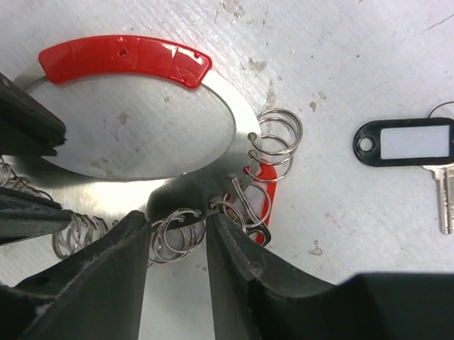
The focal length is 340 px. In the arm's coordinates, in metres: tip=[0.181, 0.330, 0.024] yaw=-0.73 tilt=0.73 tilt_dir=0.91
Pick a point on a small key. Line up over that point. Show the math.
Small key: pixel (444, 173)
Spot straight below the gripper: (178, 203)
Gap right in the picture ≈ 0.127 m
Gap up in the picture ≈ 0.017 m
Picture right, in the arm's axes = (cos(yaw), sin(yaw)) = (cos(-0.73), sin(-0.73)) = (0.745, -0.667)
Picture up, in the arm's axes = (-sin(yaw), cos(yaw)) = (0.667, 0.745)
Move = gap right · picture right + gap up · picture up = 0.127 · (0.745, -0.667) + 0.017 · (0.667, 0.745) = (0.106, -0.072) m
Target = tip + move = (0.181, 0.330) + (0.106, -0.072) = (0.287, 0.258) m
Distance to move = √(0.106² + (-0.072)²) = 0.128 m
Lined up before the move (within 0.02 m)? 0.128 ≥ 0.02, so no
